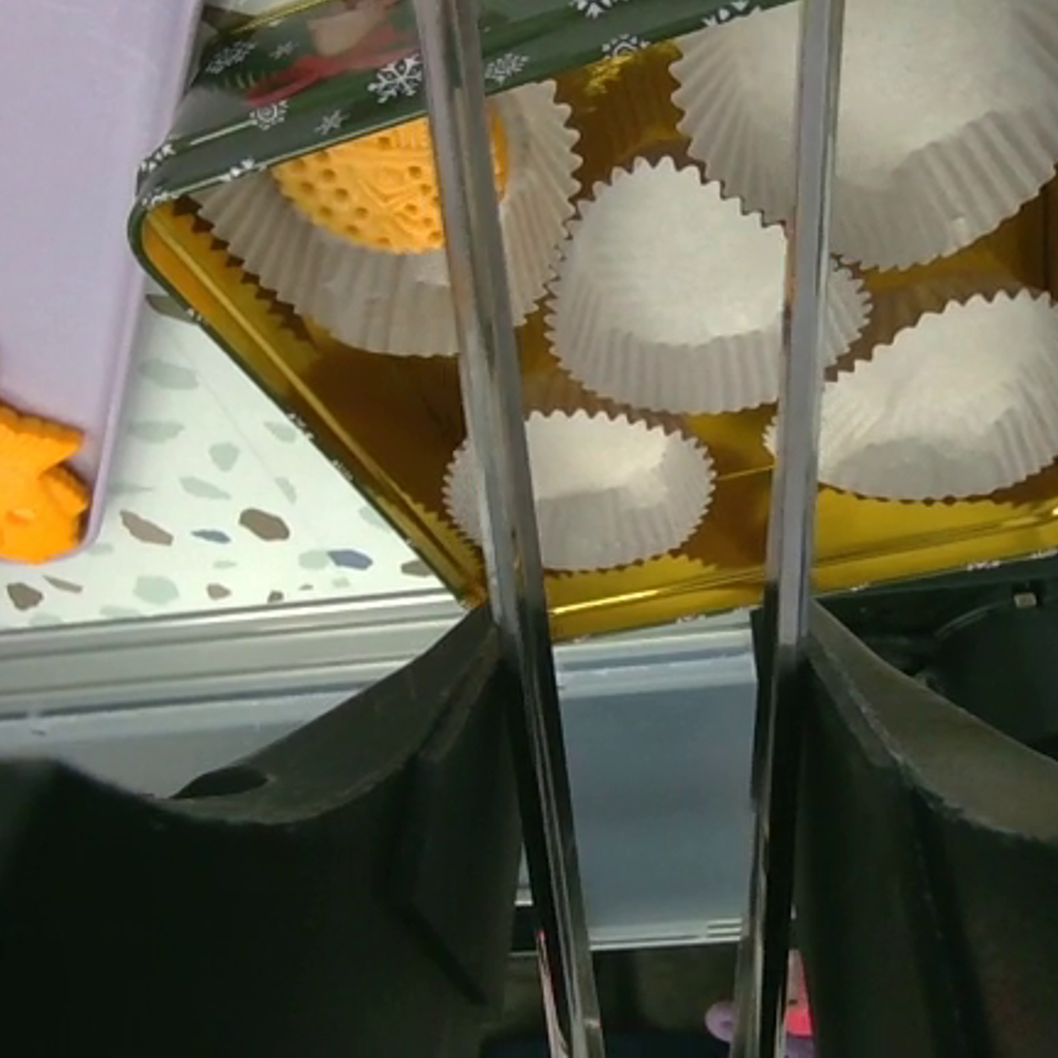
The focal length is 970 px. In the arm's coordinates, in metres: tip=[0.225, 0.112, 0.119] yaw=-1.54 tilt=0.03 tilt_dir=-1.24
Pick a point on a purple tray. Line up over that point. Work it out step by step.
Purple tray: pixel (23, 64)
Where the gripper would land: (642, 266)
Error right in the image ≈ -0.123 m
Error up in the image ≈ 0.035 m
Image right, in the arm's axes = (cos(yaw), sin(yaw)) = (cos(-1.54), sin(-1.54)) = (0.031, -1.000)
Image up, in the arm's axes = (-sin(yaw), cos(yaw)) = (1.000, 0.031)
Move = error right · image right + error up · image up = -0.123 · (0.031, -1.000) + 0.035 · (1.000, 0.031) = (0.031, 0.124) m
Target = tip + move = (0.225, 0.112) + (0.031, 0.124) = (0.256, 0.236) m
Length of the move = √(0.031² + 0.124²) = 0.128 m
Already lined up (within 0.02 m)? 0.128 ≥ 0.02, so no
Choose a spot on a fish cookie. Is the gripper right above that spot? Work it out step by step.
Fish cookie: pixel (13, 500)
Where the gripper would land: (642, 266)
Error right in the image ≈ -0.186 m
Error up in the image ≈ -0.089 m
Image right, in the arm's axes = (cos(yaw), sin(yaw)) = (cos(-1.54), sin(-1.54)) = (0.031, -1.000)
Image up, in the arm's axes = (-sin(yaw), cos(yaw)) = (1.000, 0.031)
Move = error right · image right + error up · image up = -0.186 · (0.031, -1.000) + (-0.089) · (1.000, 0.031) = (-0.095, 0.183) m
Target = tip + move = (0.225, 0.112) + (-0.095, 0.183) = (0.130, 0.295) m
Length of the move = √((-0.095)² + 0.183²) = 0.206 m
Lined up (within 0.02 m)? 0.206 ≥ 0.02, so no
